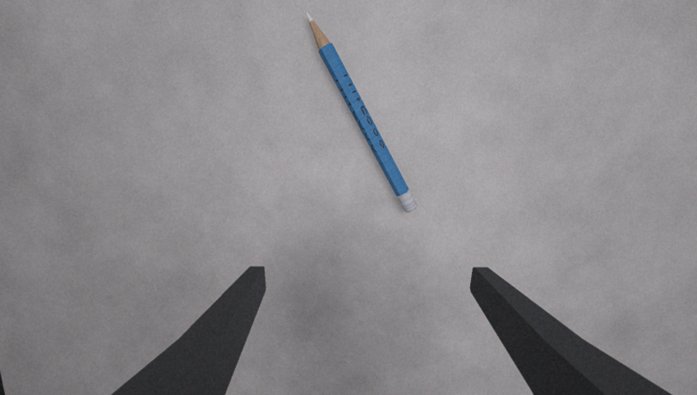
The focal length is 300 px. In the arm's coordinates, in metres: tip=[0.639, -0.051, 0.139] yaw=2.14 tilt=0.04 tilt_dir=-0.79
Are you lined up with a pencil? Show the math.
Pencil: at (362, 117)
Where the gripper would land: (362, 198)
Offset right in the image: about -0.002 m
Offset up in the image: about 0.060 m
Image right, in the arm's axes = (cos(yaw), sin(yaw)) = (cos(2.14), sin(2.14)) = (-0.539, 0.842)
Image up, in the arm's axes = (-sin(yaw), cos(yaw)) = (-0.842, -0.539)
Move = offset right * image right + offset up * image up = -0.002 * (-0.539, 0.842) + 0.060 * (-0.842, -0.539) = (-0.049, -0.034) m
Goal = tip + move = (0.639, -0.051) + (-0.049, -0.034) = (0.590, -0.085) m
Distance to move = sqrt((-0.049)^2 + (-0.034)^2) = 0.060 m
Lined up (within 0.02 m)? 0.060 >= 0.02, so no
